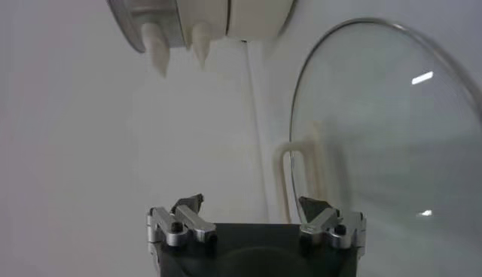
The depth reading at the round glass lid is 18.2 centimetres.
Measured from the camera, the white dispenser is 28.1 centimetres away.
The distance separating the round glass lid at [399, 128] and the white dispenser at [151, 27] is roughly 26.9 centimetres.
